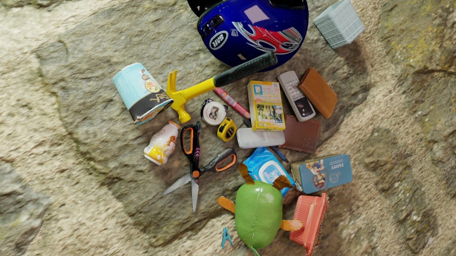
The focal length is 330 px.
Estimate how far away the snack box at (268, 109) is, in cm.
89.0
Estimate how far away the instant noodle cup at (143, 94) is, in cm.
77.1
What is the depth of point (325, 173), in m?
0.91
